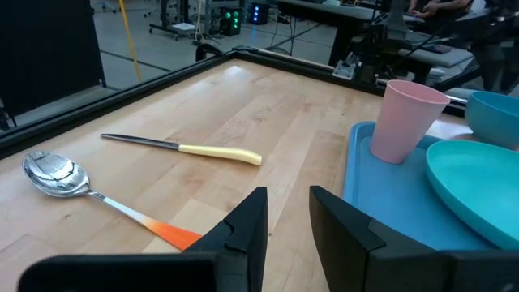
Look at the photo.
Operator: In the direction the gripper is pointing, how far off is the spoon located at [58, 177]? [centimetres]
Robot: 13.0
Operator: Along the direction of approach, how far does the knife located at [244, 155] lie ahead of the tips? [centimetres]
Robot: 22.2
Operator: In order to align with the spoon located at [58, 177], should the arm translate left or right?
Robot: left
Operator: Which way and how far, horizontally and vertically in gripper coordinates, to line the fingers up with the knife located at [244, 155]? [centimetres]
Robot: left 3.3 and down 7.0
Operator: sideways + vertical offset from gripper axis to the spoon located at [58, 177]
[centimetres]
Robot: left 20.8 and down 5.7
